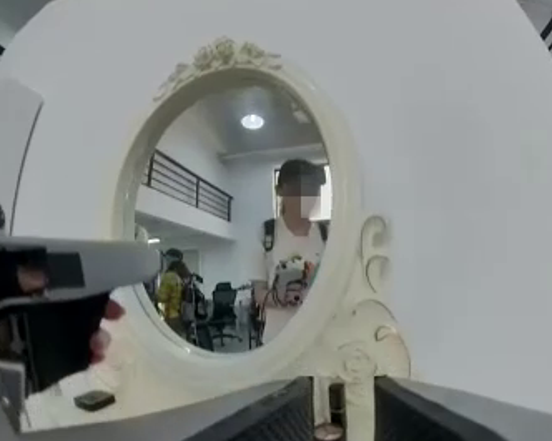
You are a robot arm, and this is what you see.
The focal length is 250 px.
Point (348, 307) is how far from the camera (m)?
0.345 metres.

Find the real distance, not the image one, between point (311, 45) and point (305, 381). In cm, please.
59.6 centimetres.

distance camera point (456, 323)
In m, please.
0.301 metres.

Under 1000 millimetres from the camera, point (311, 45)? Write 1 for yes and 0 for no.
1

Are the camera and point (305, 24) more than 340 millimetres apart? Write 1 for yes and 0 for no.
1

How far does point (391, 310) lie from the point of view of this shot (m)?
0.328 metres.

